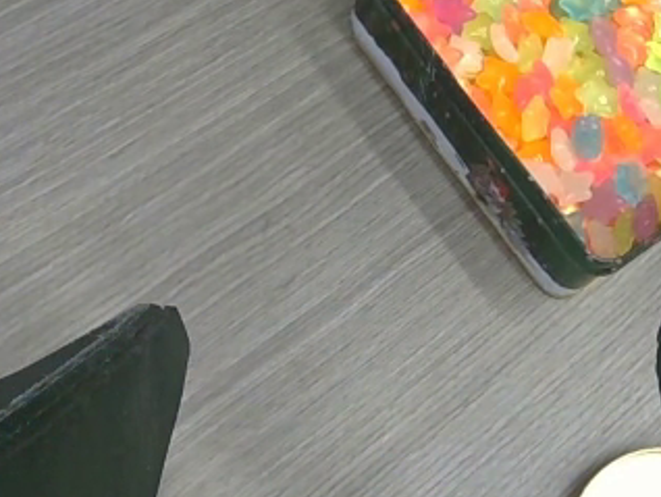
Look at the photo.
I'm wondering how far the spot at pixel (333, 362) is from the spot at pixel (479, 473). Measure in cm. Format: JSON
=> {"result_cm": 7.5}
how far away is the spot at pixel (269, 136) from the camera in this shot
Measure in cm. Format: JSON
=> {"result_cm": 36.8}
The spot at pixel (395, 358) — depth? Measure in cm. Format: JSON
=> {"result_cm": 34.4}
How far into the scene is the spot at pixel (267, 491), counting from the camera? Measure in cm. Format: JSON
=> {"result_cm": 32.5}
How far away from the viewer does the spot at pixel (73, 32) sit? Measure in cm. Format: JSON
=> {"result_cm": 37.6}
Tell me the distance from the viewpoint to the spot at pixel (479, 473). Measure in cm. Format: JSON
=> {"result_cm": 33.2}
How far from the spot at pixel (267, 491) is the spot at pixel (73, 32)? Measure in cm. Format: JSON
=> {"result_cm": 21.6}
